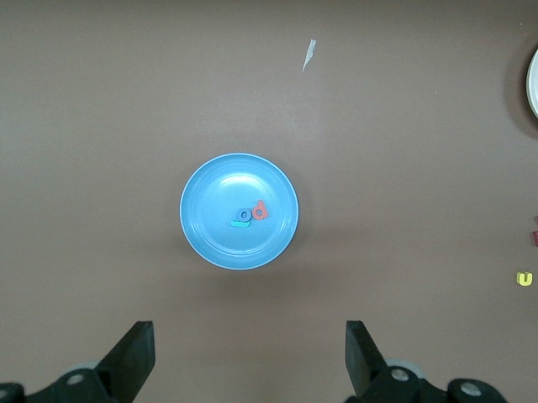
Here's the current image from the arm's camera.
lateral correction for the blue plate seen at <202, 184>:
left
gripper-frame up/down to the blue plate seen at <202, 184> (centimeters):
6.3 up
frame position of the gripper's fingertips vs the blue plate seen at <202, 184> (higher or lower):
lower
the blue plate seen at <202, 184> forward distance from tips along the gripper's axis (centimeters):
39.6
